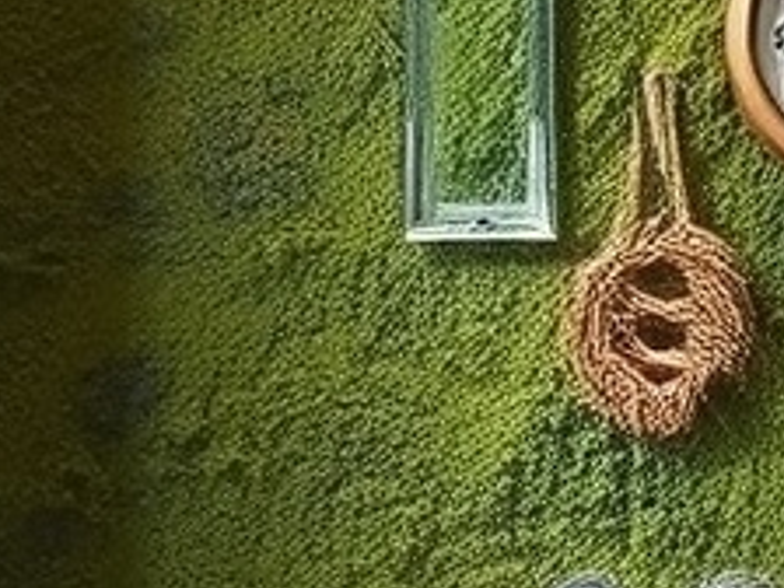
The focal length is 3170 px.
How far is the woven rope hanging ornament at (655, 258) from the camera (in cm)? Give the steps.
Opposite edges: (675, 84), (571, 379)
Real span: about 26.1 cm
Span in the image = sqrt((675 - 571)^2 + (379 - 84)^2) = 313 px
Distance = focal length * real span / span in the image = 3170 * 26.1 / 313 = 264.3 cm
